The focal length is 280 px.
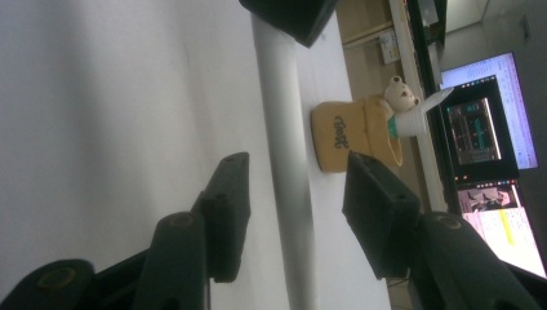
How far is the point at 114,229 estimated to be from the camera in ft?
0.360

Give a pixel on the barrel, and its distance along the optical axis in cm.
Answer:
(284, 160), 9.1 cm

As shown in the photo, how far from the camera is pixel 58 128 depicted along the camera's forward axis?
0.099 m

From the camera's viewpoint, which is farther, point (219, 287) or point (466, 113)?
point (466, 113)

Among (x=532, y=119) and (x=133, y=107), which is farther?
(x=532, y=119)

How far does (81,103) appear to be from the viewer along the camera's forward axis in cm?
10.8

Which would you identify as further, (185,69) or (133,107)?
(185,69)

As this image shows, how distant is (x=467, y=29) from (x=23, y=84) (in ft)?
13.300

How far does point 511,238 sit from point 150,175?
7.327ft

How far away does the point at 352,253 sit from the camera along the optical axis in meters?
0.354

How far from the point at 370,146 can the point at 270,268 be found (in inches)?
5.87

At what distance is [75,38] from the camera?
0.110m

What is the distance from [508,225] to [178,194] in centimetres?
219.5

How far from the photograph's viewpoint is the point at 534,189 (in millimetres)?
2675

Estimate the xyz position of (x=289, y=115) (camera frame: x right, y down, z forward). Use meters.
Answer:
(0.005, -0.012, 0.089)

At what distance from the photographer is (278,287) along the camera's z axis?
0.654ft

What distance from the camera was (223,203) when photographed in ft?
0.224

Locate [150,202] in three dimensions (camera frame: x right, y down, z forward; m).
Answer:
(-0.055, 0.021, 0.125)
